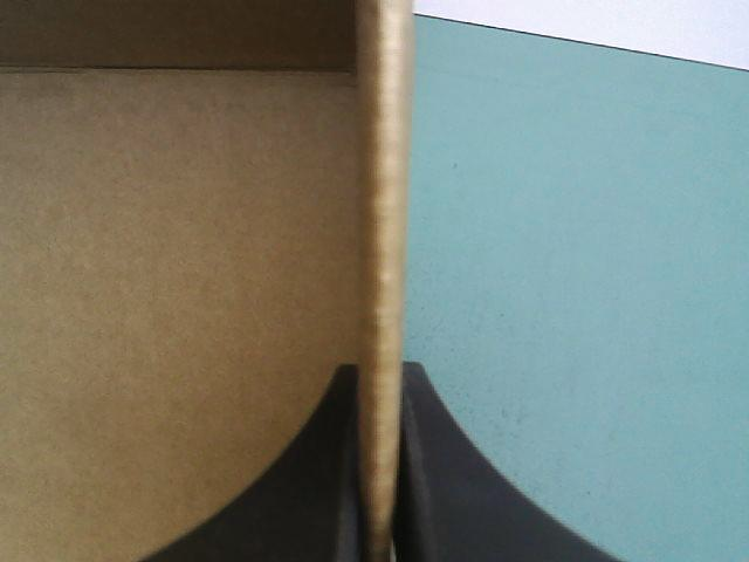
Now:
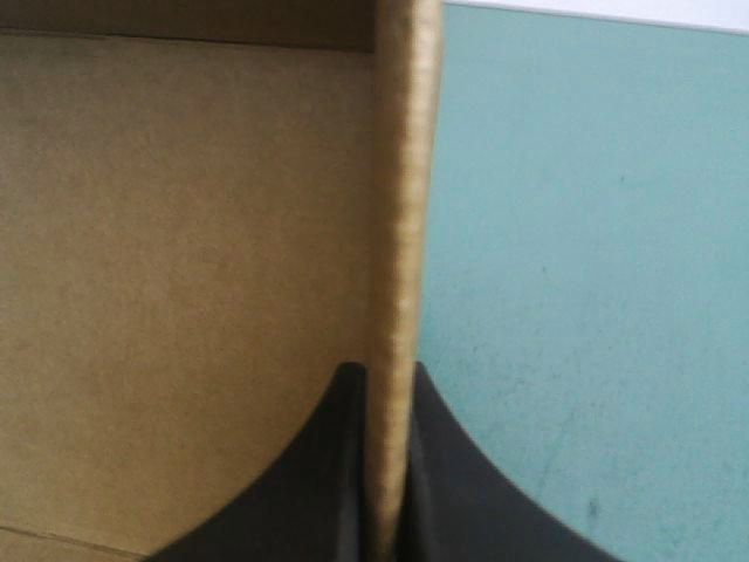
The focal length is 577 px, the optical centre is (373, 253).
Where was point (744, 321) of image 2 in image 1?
[522, 285]
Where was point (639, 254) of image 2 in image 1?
[444, 228]
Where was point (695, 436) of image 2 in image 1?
[468, 377]
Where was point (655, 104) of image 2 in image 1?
[476, 105]
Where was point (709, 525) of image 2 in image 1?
hidden
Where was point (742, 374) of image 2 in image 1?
[514, 328]
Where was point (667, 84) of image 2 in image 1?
[489, 89]
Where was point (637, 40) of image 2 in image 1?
[469, 50]
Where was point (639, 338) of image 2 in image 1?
[434, 297]
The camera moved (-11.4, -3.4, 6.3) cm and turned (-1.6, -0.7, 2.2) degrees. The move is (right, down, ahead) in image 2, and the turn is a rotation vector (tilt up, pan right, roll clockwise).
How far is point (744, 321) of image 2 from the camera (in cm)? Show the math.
Same point in image 1: (522, 285)
Lens distortion: small
Corrected for the turn = (522, 285) rotated by (1.6, 0.7, -2.2) degrees = (530, 263)
Disparity in x = 530 - 744 = -214 px
Pixels from centre = 530 - 373 = 157 px
Depth = (focal length · move right - pixels from centre · move ahead) / disparity = (577 · (-11.4) - 157 · 6.3) / (-214) = (-6577.8 - 989.1) / (-214) = -7566.9 / (-214) = 35.4 cm
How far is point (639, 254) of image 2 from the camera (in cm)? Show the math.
Same point in image 1: (444, 228)
Lens distortion: small
Corrected for the turn = (444, 228) rotated by (1.6, 0.7, -2.2) degrees = (450, 209)
Disparity in x = 450 - 639 = -189 px
Pixels from centre = 450 - 373 = 77 px
Depth = (focal length · move right - pixels from centre · move ahead) / disparity = (577 · (-11.4) - 77 · 6.3) / (-189) = (-6577.8 - 485.1) / (-189) = -7062.9 / (-189) = 37.4 cm
